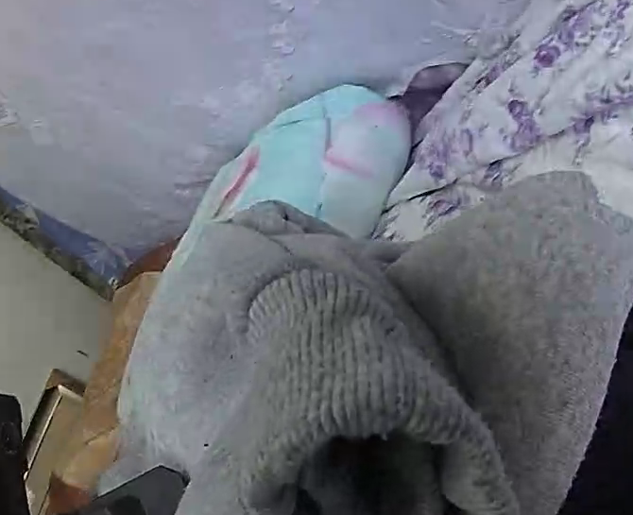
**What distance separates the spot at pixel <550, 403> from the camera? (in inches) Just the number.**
4.2

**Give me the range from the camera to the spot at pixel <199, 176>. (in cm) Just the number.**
88.8

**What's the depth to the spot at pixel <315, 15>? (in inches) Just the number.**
20.6

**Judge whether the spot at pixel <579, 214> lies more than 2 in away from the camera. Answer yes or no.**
Yes.

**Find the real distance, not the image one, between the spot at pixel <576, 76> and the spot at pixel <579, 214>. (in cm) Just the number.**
23.3

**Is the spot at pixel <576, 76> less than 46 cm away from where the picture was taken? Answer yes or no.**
Yes.

